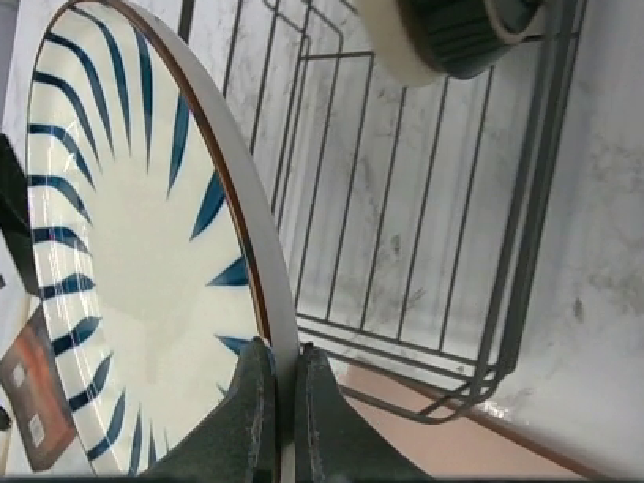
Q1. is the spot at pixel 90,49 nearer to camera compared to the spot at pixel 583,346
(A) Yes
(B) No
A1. (A)

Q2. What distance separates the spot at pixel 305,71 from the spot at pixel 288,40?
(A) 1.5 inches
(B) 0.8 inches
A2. (A)

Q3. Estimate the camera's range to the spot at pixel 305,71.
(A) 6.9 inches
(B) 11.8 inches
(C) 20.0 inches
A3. (C)

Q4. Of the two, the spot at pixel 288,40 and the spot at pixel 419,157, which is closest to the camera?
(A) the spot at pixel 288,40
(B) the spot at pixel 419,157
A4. (B)

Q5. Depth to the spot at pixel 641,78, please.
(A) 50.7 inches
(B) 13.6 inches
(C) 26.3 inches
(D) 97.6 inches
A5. (B)

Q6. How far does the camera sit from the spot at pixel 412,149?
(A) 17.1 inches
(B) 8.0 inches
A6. (A)

